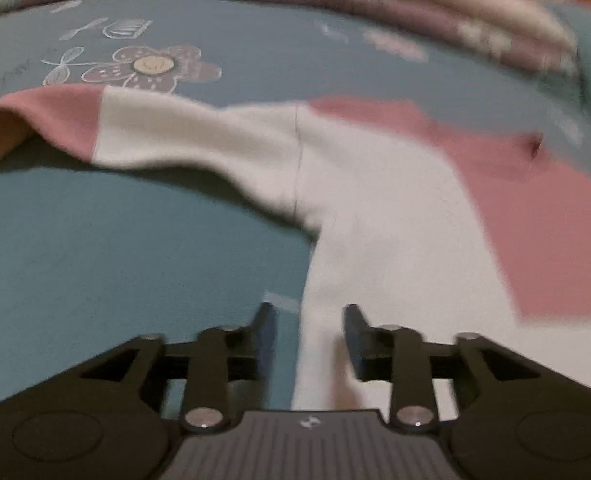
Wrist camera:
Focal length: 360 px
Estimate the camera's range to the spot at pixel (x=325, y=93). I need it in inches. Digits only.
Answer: 15.1
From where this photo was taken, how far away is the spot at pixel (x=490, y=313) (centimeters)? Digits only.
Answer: 20.4
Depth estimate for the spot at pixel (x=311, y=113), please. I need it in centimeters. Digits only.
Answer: 29.3
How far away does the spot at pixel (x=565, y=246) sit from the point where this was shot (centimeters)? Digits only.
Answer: 26.8
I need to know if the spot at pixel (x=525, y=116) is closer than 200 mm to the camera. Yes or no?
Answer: No.
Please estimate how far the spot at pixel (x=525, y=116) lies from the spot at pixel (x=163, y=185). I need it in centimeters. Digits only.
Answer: 58.4
